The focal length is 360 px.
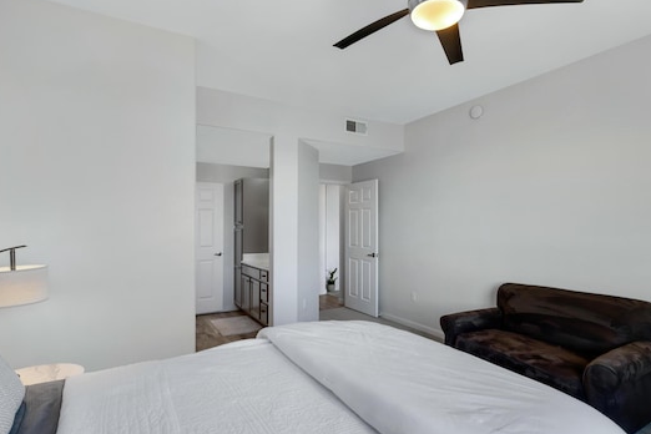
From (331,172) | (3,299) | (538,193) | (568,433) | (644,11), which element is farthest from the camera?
(331,172)

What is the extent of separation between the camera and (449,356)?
5.24 ft

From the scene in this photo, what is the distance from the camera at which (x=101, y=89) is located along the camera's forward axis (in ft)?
8.18

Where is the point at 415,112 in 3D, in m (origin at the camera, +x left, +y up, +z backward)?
(-1.10, 1.25, -4.30)

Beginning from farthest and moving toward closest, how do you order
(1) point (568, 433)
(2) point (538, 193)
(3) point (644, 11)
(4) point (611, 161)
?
(2) point (538, 193)
(4) point (611, 161)
(3) point (644, 11)
(1) point (568, 433)

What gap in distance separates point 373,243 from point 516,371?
2.95 metres

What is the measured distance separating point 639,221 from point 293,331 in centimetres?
262

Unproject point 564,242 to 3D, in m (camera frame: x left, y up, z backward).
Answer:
(-2.07, -0.22, -2.95)

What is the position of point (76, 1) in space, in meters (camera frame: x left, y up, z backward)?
(1.53, 1.32, -2.39)

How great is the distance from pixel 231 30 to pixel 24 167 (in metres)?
1.56

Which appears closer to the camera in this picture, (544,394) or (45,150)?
(544,394)

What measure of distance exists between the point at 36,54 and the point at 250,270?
3246mm

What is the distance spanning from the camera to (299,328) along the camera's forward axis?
2028 mm

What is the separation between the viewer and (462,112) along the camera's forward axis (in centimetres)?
395

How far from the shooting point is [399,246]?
4811mm

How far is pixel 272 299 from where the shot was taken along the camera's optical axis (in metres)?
3.97

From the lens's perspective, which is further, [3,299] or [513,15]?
[513,15]

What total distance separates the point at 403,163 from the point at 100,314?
12.2ft

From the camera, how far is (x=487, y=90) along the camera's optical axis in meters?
3.56

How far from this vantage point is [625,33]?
2467 millimetres

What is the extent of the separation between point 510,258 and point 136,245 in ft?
10.6

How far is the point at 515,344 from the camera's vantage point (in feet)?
8.63

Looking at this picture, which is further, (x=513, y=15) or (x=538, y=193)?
(x=538, y=193)
